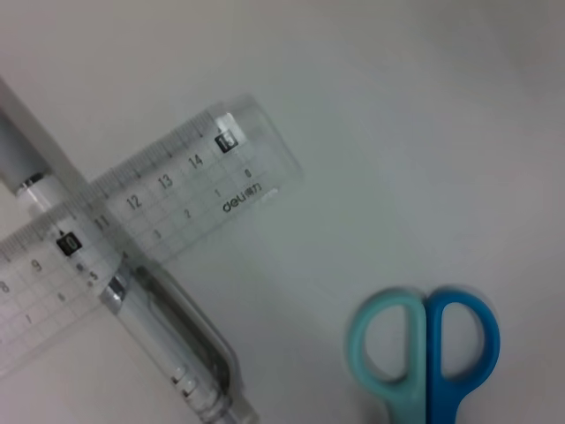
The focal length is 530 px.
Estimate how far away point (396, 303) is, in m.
0.177
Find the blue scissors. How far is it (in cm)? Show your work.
Location: (425, 397)
Endpoints: (347, 356), (498, 356)
Size in pixels = 498 - 347 = 151 px
True size ≈ 5.3 cm
Distance from the camera = focal length × true size / size in pixels = 530 × 5.3 / 151 = 18.6 cm
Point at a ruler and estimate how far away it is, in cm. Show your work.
Location: (224, 161)
Endpoints: (91, 183), (146, 265)
Size in pixels = √((146 - 91)² + (265 - 183)²) = 99 px
True size ≈ 2.7 cm
Distance from the camera = focal length × true size / size in pixels = 530 × 2.7 / 99 = 14.5 cm
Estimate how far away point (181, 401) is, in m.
0.162
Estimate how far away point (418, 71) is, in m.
0.179
